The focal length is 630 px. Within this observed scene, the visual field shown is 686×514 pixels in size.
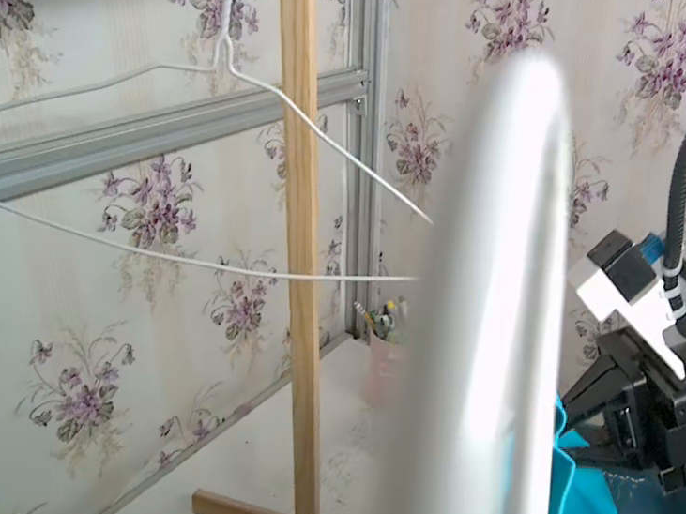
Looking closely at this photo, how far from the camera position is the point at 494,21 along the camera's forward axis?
80.9 cm

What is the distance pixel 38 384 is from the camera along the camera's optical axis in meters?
0.72

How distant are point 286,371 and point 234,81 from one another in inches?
16.58

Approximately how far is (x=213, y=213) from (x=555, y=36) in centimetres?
46.8

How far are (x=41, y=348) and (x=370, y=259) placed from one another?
0.49m

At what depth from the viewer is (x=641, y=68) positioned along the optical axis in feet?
2.31

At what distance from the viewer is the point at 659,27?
67.6 cm

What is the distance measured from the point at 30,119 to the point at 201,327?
312mm

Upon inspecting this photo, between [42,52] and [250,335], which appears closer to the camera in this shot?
[42,52]

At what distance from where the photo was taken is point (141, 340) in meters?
0.81

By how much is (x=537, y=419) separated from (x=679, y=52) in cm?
73.1

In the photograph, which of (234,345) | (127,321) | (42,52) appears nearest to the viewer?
(42,52)

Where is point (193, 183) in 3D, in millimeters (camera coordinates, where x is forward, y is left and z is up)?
(800, 156, 78)

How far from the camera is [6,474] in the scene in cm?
71.5

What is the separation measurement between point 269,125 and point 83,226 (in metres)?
0.25

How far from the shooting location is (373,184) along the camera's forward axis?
3.321 feet

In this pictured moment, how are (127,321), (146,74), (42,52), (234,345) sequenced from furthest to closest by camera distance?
(234,345), (127,321), (146,74), (42,52)

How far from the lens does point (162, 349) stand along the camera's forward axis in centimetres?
83.6

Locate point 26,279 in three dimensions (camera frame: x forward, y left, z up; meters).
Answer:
(0.687, 0.274, -0.021)

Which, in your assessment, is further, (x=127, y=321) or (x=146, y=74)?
(x=127, y=321)

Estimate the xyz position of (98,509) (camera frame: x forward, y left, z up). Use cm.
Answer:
(81.4, 25.8, -26.8)

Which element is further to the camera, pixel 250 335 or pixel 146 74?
pixel 250 335

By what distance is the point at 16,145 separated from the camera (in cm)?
62.7
